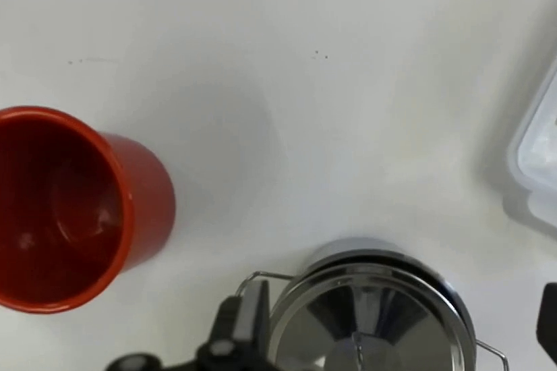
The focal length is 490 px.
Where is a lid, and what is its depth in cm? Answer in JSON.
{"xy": [402, 324], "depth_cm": 21.6}
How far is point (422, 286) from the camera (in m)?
0.216
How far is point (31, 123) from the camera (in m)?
0.221
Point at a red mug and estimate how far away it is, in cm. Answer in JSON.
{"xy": [36, 208], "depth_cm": 29.0}
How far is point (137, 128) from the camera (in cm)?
30.1
